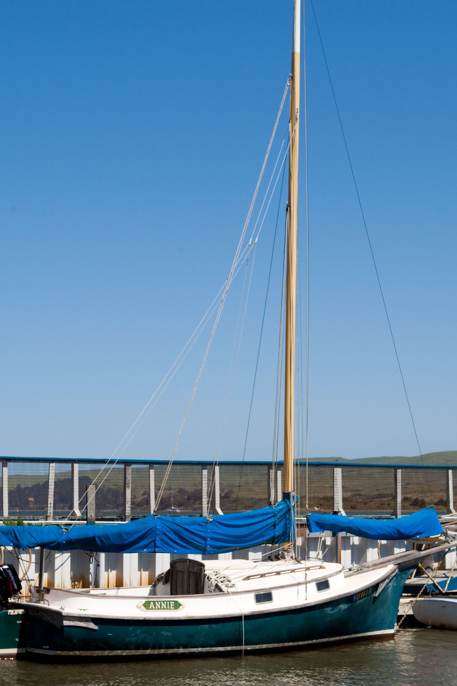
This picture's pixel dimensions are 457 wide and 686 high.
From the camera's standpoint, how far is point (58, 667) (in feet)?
71.6

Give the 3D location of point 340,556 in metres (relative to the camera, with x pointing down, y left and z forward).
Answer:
(7.02, -3.69, 30.05)

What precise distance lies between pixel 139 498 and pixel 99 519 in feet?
15.1

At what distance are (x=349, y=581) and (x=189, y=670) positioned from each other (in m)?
5.79

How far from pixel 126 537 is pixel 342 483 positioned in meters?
12.7

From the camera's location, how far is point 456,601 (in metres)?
27.5

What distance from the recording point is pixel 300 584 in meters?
24.4

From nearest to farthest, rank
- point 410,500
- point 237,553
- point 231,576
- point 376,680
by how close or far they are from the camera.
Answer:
point 376,680
point 231,576
point 237,553
point 410,500

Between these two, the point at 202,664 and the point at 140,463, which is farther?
the point at 140,463

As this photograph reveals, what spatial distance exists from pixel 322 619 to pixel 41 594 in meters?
7.50

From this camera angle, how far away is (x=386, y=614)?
2615 centimetres

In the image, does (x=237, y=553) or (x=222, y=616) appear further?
(x=237, y=553)

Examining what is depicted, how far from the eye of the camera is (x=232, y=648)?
23.4m

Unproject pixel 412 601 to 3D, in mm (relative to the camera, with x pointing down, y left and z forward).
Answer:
(8048, -5733, 28482)

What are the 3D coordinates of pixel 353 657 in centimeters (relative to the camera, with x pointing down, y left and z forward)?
(809, -321, 2348)

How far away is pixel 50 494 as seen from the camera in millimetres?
30251

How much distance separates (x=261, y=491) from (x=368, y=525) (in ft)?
47.8

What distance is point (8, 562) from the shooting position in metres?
26.8

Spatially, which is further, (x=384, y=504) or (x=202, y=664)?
(x=384, y=504)

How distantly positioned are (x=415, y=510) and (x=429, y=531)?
57.5 ft

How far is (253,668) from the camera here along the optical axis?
72.6 ft

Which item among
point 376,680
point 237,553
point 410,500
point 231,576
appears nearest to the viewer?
point 376,680

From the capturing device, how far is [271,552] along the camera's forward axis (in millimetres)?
27409
